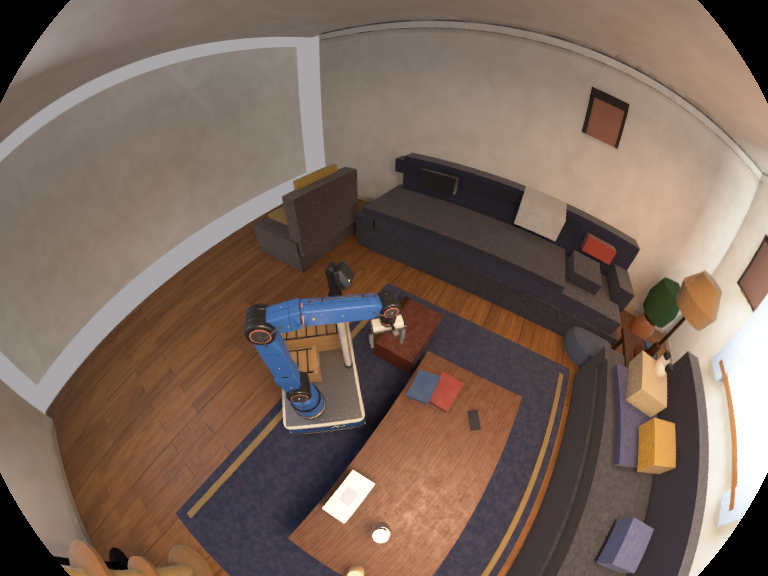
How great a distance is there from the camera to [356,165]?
3768mm

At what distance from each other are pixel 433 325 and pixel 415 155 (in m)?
2.12

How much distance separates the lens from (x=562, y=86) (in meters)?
1.59

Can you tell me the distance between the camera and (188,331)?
2138 millimetres

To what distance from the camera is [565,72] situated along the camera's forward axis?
57.83 inches

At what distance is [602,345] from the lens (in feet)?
6.07

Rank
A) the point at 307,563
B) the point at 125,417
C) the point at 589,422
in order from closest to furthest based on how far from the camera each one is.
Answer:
the point at 307,563, the point at 589,422, the point at 125,417

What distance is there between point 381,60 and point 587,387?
423.7 cm

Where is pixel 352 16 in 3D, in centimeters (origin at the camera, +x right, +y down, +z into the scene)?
(-36.1, -311.5, 174.0)

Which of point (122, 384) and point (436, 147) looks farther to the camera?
point (436, 147)

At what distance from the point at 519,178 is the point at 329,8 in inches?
112.59

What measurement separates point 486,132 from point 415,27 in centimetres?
159.1

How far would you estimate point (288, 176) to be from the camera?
4792mm

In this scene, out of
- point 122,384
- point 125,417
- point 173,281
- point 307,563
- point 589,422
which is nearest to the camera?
point 307,563

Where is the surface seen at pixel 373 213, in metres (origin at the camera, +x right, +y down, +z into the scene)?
(-0.115, -0.819, 2.741)

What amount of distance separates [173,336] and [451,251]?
308.6 centimetres

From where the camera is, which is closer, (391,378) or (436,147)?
(391,378)

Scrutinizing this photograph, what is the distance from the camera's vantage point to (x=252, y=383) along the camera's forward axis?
6.044ft

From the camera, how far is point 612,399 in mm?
1216

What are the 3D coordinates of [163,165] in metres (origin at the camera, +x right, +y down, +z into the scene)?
(-3.259, -1.810, 2.489)

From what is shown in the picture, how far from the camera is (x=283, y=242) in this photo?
2.64 m

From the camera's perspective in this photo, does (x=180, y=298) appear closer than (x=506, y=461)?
No

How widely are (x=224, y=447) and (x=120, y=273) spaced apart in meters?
3.33
